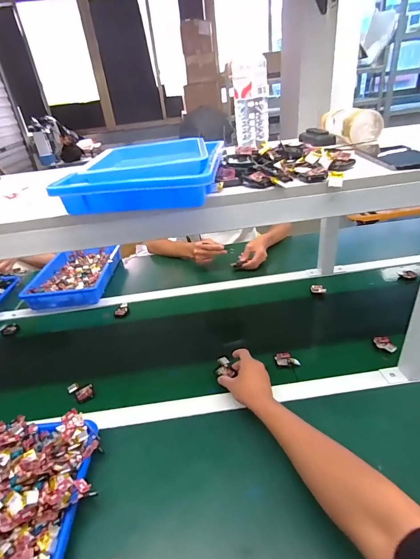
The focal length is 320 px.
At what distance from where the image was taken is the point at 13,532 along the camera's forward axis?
450mm

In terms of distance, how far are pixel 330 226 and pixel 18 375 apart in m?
1.134

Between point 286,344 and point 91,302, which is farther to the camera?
point 286,344

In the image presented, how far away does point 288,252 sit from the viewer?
1.203 meters

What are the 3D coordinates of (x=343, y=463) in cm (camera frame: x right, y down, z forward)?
(17.4, 24.0, 41.5)

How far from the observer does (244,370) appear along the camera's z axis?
0.606 metres

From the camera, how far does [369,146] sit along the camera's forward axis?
631 millimetres

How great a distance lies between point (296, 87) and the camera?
7.879ft

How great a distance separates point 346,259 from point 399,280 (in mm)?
1327

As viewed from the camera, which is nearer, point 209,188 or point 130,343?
point 209,188

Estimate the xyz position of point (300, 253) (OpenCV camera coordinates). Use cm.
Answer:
(34.0, -9.8, 119.8)

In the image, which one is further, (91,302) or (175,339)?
(175,339)

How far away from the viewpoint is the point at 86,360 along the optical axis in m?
1.265

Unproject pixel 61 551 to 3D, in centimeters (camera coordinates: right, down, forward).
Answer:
(-20.4, 37.4, 43.8)

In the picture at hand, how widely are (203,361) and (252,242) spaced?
2.126 ft

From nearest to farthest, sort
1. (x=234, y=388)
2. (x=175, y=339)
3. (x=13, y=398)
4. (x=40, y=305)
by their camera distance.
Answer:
1. (x=234, y=388)
2. (x=40, y=305)
3. (x=13, y=398)
4. (x=175, y=339)

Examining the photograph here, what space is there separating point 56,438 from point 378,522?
502 millimetres

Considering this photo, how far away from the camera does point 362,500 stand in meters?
0.376

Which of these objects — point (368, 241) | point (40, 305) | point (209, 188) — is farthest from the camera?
point (368, 241)

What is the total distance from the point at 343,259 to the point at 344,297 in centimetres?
130.3

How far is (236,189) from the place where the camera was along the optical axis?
0.473 m

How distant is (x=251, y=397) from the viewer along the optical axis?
559 mm

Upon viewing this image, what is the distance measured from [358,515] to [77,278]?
98.2cm
